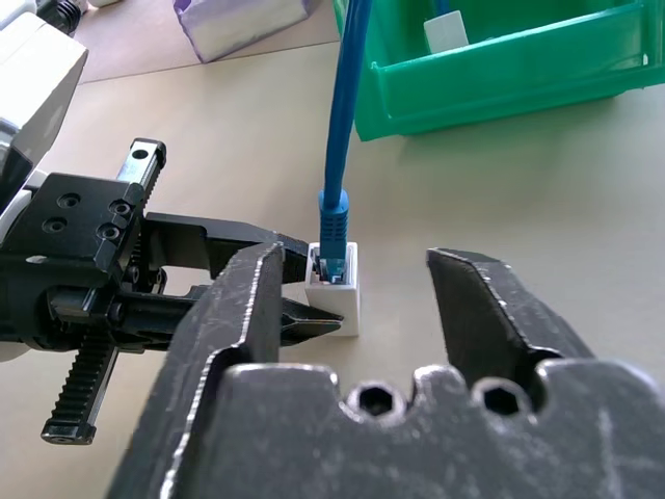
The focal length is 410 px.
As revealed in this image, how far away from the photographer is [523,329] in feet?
0.21

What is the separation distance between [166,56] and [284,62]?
0.495ft

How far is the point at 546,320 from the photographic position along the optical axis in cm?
6.4

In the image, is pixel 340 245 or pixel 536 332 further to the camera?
pixel 340 245

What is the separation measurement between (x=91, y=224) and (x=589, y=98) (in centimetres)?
18.3

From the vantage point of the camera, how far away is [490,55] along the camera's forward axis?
0.495 ft

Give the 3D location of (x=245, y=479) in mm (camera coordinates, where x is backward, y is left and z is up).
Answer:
(-37, 7, -21)

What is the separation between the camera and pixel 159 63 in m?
0.38

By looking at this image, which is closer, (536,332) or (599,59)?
(536,332)

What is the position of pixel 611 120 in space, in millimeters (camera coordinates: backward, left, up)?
(-168, -118, 54)

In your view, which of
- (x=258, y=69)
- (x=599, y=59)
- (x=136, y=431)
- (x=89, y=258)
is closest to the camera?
(x=136, y=431)

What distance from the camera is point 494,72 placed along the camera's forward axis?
0.513 feet

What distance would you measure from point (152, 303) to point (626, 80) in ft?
0.60

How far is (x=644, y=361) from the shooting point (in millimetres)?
120

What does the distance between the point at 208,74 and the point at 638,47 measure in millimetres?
296

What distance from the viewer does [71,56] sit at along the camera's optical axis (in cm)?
9.1

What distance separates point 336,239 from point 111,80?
39.9 cm

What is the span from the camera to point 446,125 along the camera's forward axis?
18.0 centimetres

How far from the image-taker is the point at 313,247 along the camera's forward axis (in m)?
0.15

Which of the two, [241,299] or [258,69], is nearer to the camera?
[241,299]

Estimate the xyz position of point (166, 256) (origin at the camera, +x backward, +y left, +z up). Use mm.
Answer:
(-155, 61, -2)

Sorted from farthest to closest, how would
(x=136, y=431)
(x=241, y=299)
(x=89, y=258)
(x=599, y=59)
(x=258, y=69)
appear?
(x=258, y=69) → (x=599, y=59) → (x=89, y=258) → (x=241, y=299) → (x=136, y=431)
